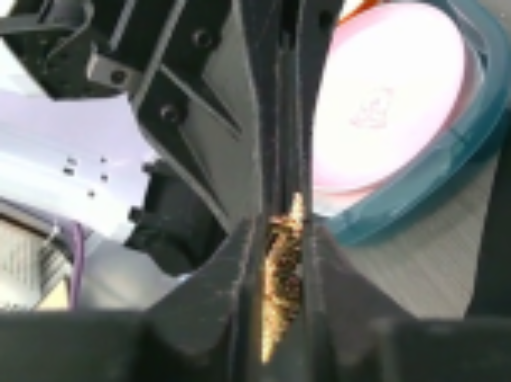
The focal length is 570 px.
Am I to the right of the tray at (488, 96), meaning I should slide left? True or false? False
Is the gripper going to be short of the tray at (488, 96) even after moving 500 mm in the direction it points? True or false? False
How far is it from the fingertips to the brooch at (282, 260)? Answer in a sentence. Measured at the fingertips, my distance to the brooch at (282, 260) is 7 mm.
